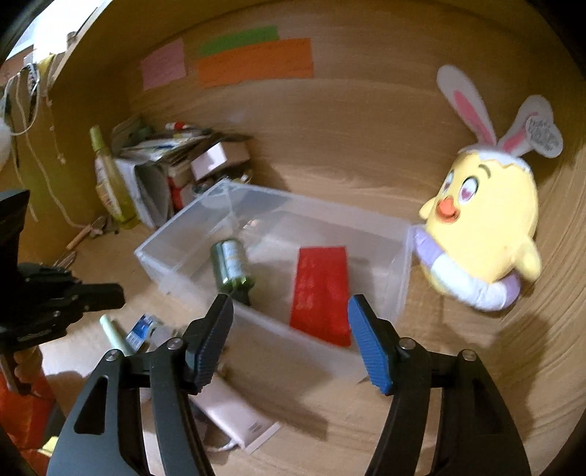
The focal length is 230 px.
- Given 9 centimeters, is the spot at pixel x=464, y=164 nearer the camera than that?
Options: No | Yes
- No
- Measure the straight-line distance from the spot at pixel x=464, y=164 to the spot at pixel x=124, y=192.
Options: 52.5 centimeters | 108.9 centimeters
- 52.5 centimeters
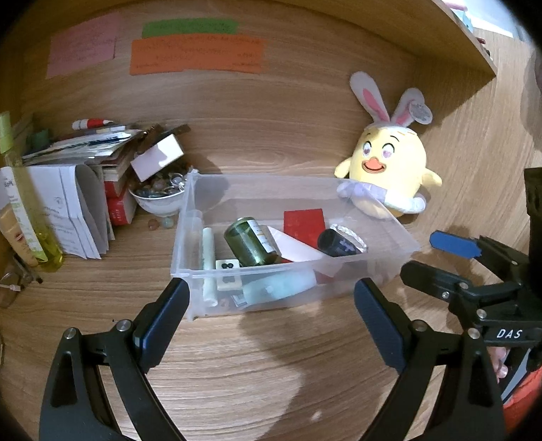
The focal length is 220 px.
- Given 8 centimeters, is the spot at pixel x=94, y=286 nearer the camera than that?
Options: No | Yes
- No
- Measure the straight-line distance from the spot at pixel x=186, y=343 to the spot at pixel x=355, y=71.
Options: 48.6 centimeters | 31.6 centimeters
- 48.6 centimeters
